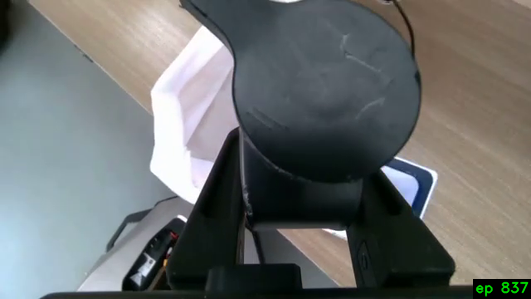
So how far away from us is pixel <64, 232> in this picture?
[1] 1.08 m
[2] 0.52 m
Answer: [1]
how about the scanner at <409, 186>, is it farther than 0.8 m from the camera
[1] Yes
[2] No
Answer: [2]
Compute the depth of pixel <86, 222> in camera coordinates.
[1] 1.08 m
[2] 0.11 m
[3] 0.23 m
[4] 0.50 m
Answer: [1]
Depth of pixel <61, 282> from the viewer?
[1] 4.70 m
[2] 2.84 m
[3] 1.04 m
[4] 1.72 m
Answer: [3]
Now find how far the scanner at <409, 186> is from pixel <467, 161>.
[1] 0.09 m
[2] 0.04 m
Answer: [1]
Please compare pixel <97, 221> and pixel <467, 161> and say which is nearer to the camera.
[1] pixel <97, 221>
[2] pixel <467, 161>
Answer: [2]
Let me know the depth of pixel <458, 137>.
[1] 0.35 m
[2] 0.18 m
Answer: [1]
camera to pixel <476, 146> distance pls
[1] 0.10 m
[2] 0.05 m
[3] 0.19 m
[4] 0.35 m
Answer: [4]
